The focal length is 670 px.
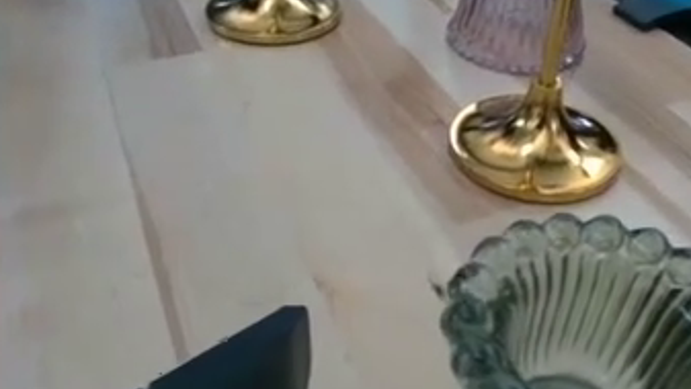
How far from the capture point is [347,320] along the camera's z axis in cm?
19.6

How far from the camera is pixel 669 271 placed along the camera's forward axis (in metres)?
0.086

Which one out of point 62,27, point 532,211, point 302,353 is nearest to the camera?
point 302,353

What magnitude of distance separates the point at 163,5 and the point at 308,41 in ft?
0.290

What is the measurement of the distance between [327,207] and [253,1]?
0.502 ft

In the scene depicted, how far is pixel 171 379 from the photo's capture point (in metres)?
0.079

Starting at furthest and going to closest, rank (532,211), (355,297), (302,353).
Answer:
(532,211), (355,297), (302,353)

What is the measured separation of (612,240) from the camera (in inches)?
3.53

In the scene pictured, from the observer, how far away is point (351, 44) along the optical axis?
13.23 inches

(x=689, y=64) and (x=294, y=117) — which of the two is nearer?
(x=294, y=117)

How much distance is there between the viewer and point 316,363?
0.604ft

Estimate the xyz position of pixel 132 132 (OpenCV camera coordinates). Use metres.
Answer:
(-0.083, -0.024, 0.276)

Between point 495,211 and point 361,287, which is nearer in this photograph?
point 361,287

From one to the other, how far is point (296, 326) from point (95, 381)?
106mm

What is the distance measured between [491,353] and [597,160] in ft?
0.617

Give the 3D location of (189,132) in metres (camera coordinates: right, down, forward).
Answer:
(-0.061, -0.025, 0.276)

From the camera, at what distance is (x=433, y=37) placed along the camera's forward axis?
341 millimetres

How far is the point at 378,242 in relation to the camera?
222mm

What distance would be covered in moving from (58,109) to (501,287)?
9.77 inches

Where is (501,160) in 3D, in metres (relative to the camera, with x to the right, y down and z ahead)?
(0.058, -0.013, 0.242)

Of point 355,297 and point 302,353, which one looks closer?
point 302,353

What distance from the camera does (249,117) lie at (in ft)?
0.931

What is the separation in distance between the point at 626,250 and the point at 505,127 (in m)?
0.167
